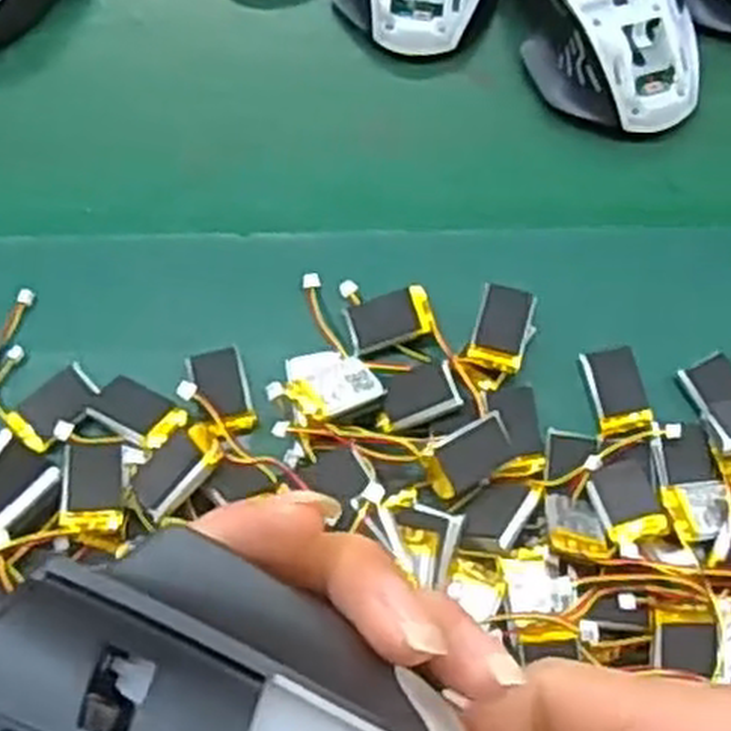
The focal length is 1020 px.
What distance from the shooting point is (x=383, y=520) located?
0.337 m

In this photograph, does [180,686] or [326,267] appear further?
[326,267]

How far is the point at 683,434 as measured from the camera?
1.194 feet

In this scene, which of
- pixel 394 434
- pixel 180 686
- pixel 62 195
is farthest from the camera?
pixel 62 195

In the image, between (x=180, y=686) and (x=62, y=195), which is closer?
(x=180, y=686)

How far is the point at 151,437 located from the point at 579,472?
0.152 m

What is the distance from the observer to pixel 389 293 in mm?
398

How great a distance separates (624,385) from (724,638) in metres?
0.098

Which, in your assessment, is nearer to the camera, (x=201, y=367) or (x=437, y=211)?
(x=201, y=367)

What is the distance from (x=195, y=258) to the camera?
405 mm

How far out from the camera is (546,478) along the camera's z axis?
36.3 centimetres

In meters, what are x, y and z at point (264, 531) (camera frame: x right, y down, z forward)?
(-0.018, 0.030, 0.193)

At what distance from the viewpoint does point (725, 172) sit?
425 millimetres

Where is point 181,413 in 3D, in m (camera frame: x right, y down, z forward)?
(-0.066, 0.017, 0.377)

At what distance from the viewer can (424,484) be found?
1.183ft

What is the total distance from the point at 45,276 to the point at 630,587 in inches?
9.75

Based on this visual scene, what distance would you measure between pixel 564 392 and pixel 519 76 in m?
0.158

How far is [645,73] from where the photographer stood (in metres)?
0.432

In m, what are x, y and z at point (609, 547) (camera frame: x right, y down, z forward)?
(0.081, 0.060, 0.336)

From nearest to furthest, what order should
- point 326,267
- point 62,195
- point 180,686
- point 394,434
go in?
point 180,686, point 394,434, point 326,267, point 62,195

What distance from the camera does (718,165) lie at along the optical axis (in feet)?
1.400

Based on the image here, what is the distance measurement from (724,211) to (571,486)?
0.471 feet

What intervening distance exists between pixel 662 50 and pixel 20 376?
0.966ft
